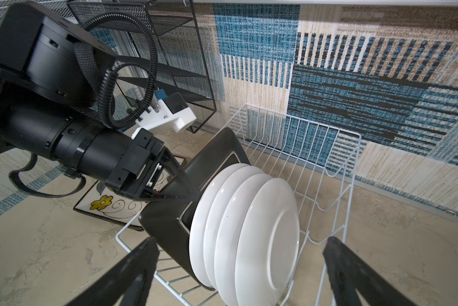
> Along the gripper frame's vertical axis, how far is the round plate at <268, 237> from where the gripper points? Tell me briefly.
The gripper should go 12.1 cm down.
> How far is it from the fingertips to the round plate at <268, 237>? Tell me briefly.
The round plate at <268, 237> is 16.2 cm away.
